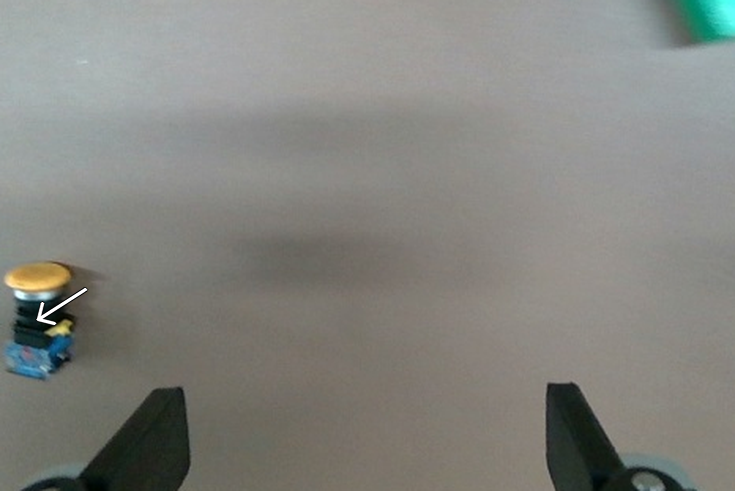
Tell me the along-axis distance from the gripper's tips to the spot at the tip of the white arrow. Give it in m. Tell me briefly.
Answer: 0.258 m from the fingertips.
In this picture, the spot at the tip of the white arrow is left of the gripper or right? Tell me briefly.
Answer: I'd say left.
